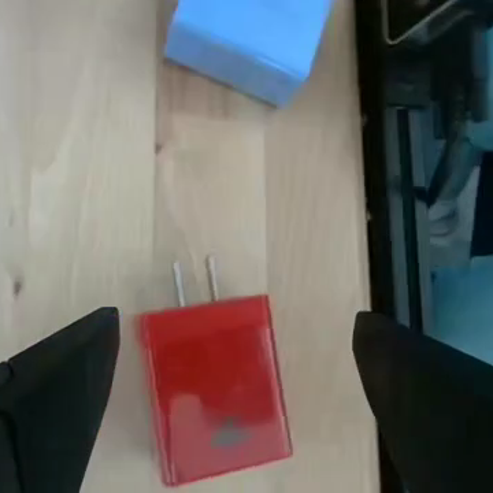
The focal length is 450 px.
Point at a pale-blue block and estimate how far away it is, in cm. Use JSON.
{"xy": [247, 41], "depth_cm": 16.5}
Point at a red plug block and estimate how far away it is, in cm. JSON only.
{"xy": [210, 390], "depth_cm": 14.2}
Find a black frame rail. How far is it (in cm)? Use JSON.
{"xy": [384, 206], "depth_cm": 19.9}
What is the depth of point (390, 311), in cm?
19.2
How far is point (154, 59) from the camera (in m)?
0.185
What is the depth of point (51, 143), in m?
0.170
